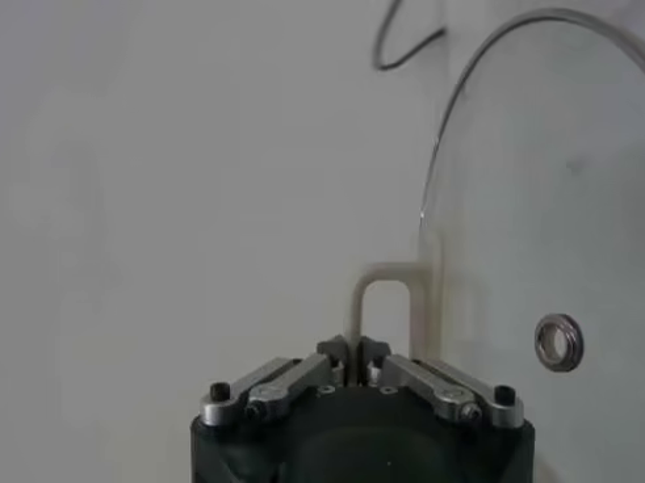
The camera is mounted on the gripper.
1. Which is farther out, the point at (x=146, y=347) or the point at (x=569, y=55)?
the point at (x=146, y=347)
2. Depth-wise, the point at (x=235, y=271) or the point at (x=637, y=80): which comes first?
the point at (x=637, y=80)
3. Give me the depth of the point at (x=22, y=453).
about 55.3 centimeters
4. camera to the point at (x=3, y=301) distance pls
about 55.4 centimeters
5. Checking: how far is the point at (x=448, y=76) from my camera right now?
about 54.3 centimeters
6. dist the point at (x=3, y=301) to the point at (x=448, y=76)?
about 63.7 centimeters
